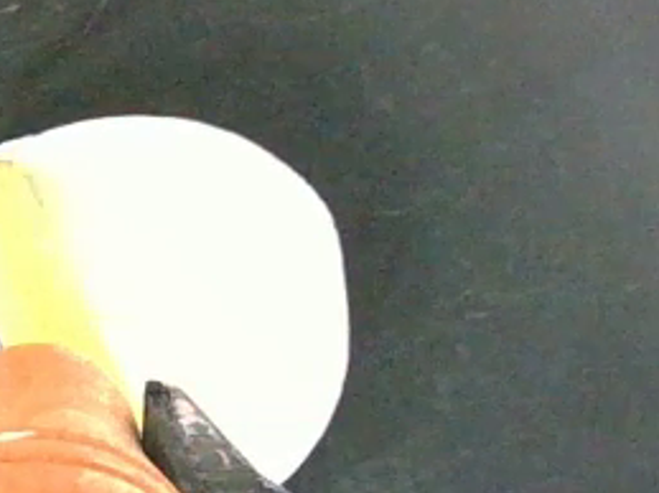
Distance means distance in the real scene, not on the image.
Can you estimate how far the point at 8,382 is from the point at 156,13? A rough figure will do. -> 0.13 m
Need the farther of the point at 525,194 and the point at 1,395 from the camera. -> the point at 525,194
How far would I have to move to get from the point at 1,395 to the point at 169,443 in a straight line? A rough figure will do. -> 0.02 m
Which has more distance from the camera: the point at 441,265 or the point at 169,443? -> the point at 441,265
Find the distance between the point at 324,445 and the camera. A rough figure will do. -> 0.25 m
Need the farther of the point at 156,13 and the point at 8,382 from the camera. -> the point at 156,13
